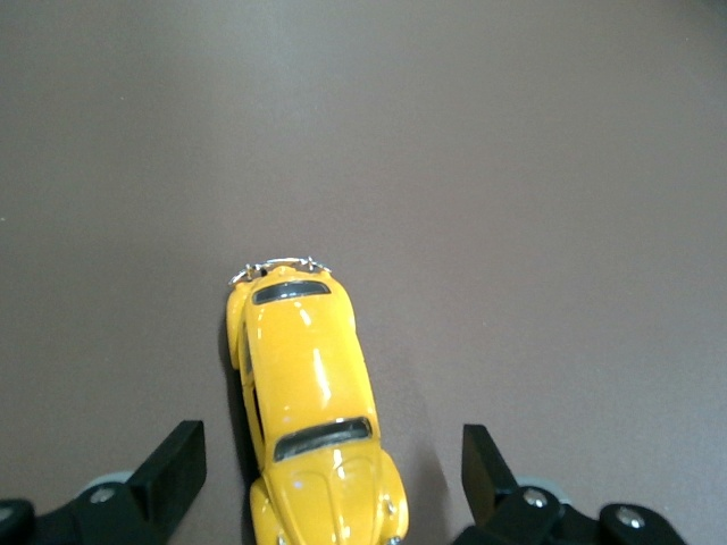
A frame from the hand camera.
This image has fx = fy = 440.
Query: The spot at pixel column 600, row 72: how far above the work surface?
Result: 0 millimetres
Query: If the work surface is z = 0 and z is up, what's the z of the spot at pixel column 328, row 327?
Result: 29 millimetres
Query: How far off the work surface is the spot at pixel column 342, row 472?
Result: 28 millimetres
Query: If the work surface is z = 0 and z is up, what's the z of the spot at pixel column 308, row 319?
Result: 29 millimetres
